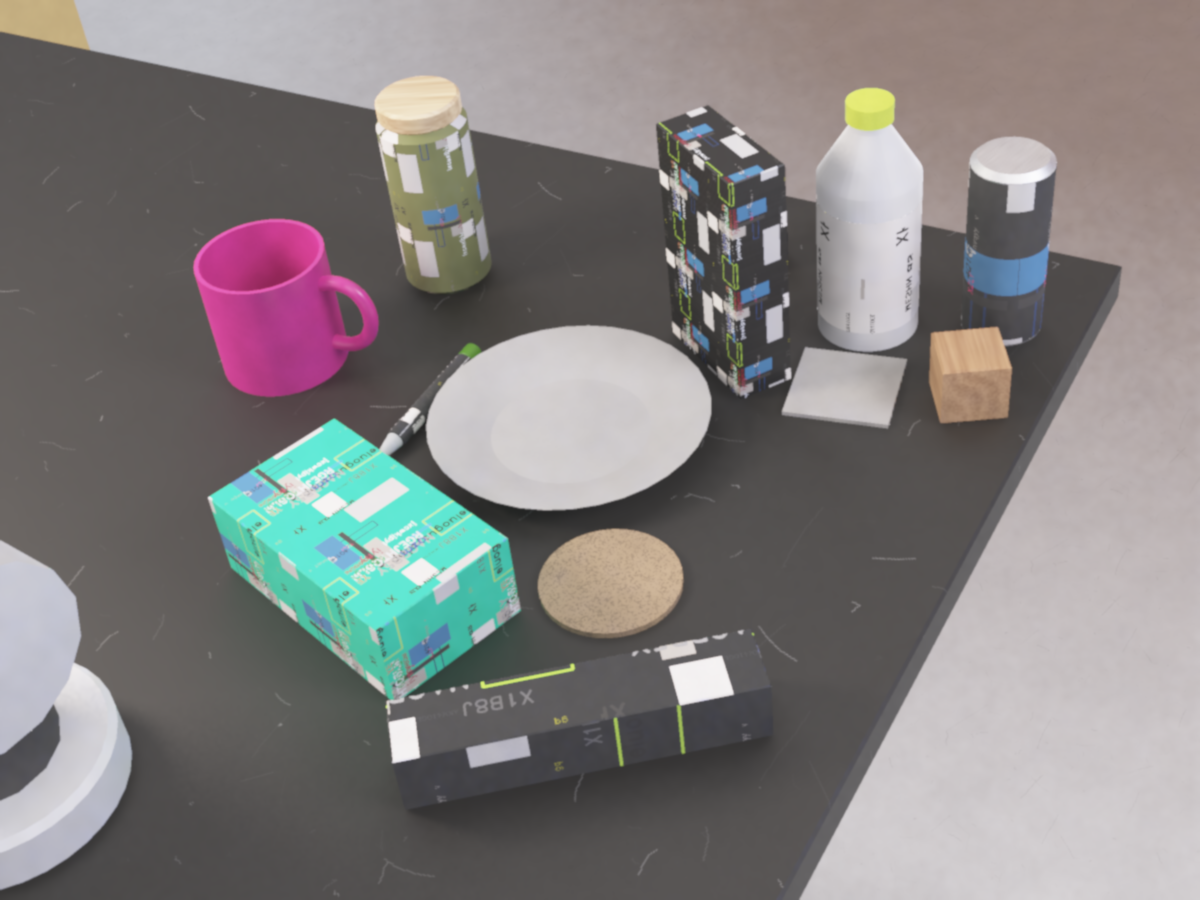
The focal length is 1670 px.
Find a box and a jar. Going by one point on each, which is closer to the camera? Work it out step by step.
Box: pixel (726, 248), depth: about 103.2 cm
Jar: pixel (433, 184), depth: about 115.8 cm
Depths: 103.2 < 115.8
Answer: box
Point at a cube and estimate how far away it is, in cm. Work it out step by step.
Location: (969, 375)
Opposite edges: (966, 330), (974, 419)
Apparent span = sqrt((974 - 966)^2 + (419 - 330)^2) = 89 px
Real span: about 5.6 cm
Distance from the camera = focal length * real span / apparent span = 1670 * 5.6 / 89 = 105.1 cm
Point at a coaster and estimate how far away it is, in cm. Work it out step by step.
Location: (610, 583)
Opposite edges: (538, 583), (682, 583)
Apparent span = 682 - 538 = 144 px
Real span: about 8.5 cm
Distance from the camera = focal length * real span / apparent span = 1670 * 8.5 / 144 = 98.6 cm
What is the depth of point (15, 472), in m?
1.117
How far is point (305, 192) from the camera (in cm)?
135.3
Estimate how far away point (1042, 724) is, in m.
1.645
